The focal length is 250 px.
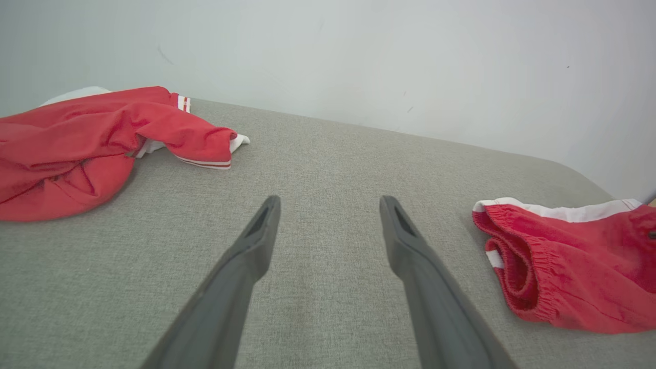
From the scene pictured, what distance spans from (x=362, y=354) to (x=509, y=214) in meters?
0.19

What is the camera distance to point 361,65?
553 millimetres

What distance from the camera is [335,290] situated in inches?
7.47

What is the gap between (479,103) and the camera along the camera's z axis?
0.64 meters

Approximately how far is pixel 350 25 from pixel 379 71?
11.7 centimetres

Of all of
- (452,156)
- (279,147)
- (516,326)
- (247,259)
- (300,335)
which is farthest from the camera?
(452,156)

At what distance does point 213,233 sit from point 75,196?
0.11 m

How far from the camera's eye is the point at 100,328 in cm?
14.0

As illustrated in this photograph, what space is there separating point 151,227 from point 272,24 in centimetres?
45.6

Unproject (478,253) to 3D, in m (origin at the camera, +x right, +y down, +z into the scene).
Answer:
(0.153, 0.076, 0.248)

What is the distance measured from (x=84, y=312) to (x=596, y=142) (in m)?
1.20

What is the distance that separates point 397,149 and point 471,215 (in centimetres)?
14.4

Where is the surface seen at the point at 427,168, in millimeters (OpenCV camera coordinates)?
(145, -13, 356)

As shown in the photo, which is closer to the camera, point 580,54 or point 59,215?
point 59,215

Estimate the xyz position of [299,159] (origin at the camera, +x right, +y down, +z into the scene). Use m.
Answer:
(-0.032, -0.022, 0.304)

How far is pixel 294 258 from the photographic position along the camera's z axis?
0.20 meters

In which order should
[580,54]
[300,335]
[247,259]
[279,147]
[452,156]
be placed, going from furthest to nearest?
[580,54]
[452,156]
[279,147]
[300,335]
[247,259]

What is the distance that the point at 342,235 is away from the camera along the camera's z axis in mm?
226

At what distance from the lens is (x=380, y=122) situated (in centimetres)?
64.1

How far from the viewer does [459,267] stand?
0.23 m

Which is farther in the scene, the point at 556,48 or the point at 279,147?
the point at 556,48

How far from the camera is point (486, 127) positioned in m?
0.68
